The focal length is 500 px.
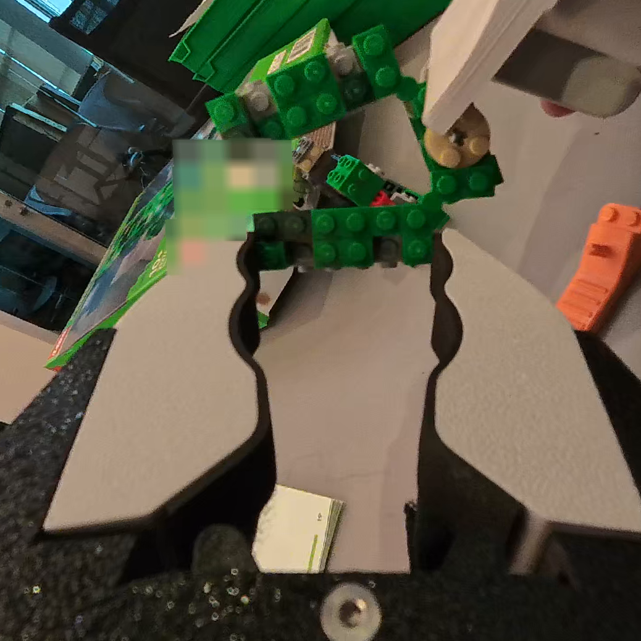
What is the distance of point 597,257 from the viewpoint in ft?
0.52

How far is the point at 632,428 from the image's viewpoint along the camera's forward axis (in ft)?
0.24

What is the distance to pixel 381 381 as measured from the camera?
22.9 centimetres

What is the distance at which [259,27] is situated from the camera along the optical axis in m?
0.40

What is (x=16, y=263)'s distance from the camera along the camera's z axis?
361.1cm

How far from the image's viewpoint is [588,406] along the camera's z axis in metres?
0.08

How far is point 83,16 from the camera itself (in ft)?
3.53

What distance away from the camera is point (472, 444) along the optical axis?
7.3cm

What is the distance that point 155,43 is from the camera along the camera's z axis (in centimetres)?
110.9

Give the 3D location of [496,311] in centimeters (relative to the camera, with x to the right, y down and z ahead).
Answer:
(3.5, -0.3, 9.6)

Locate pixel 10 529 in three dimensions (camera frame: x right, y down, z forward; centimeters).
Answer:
(-3.7, 2.4, 6.6)

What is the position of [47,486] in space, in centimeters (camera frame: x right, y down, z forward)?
(-3.5, 2.1, 7.0)
